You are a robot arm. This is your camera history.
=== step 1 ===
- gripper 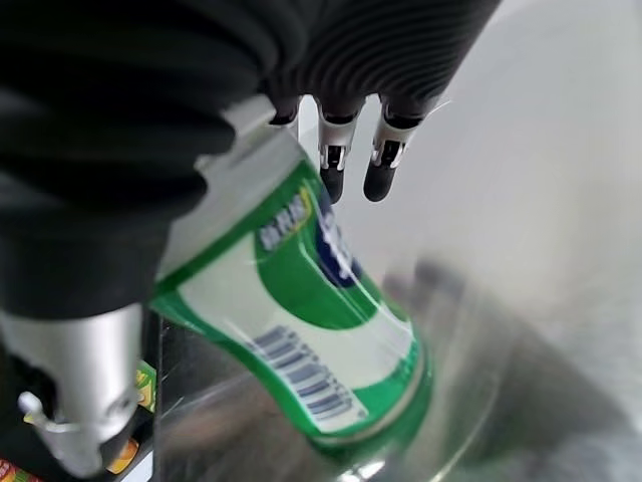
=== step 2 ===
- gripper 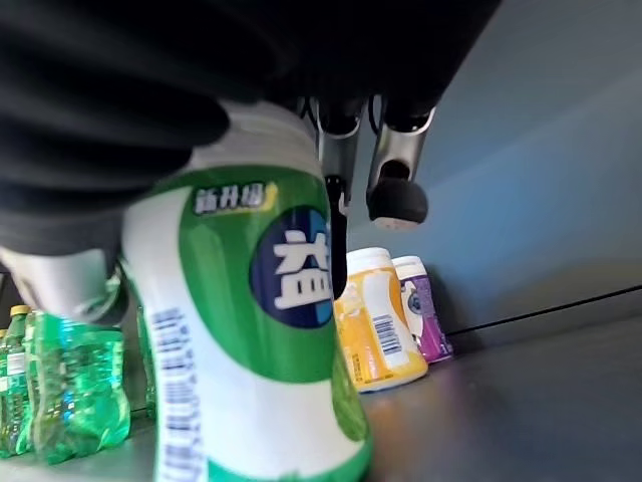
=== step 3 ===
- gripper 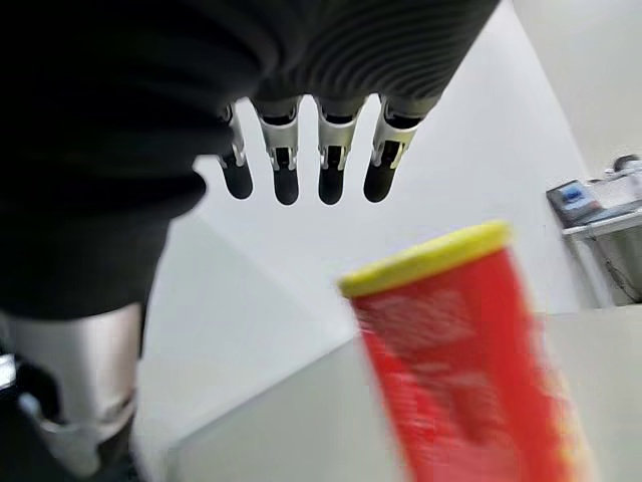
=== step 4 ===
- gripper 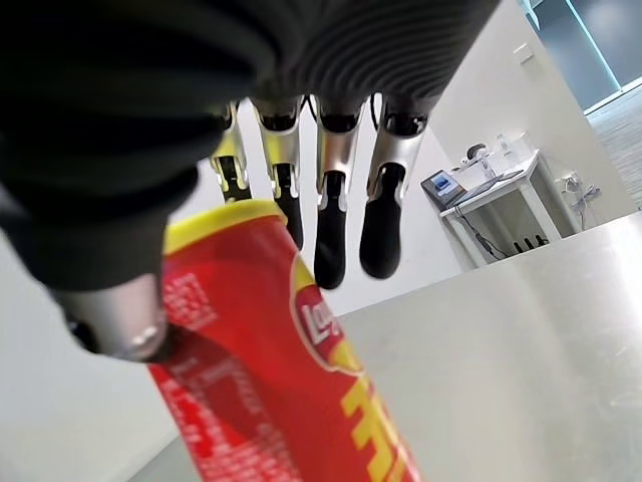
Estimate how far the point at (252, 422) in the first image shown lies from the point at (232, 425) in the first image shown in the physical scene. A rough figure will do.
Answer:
1 centimetre
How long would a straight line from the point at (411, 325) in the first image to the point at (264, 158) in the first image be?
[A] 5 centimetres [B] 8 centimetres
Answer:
[B] 8 centimetres
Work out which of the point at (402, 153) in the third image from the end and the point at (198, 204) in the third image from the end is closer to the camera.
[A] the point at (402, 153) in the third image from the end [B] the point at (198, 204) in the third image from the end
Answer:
[B] the point at (198, 204) in the third image from the end
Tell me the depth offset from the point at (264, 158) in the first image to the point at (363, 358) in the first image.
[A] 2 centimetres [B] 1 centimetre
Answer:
[A] 2 centimetres
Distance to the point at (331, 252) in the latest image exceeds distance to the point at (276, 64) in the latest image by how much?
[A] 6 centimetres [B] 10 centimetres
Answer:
[B] 10 centimetres
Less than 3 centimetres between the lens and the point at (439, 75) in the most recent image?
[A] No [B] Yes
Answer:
[A] No
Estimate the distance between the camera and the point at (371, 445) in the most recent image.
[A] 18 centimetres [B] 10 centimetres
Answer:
[B] 10 centimetres
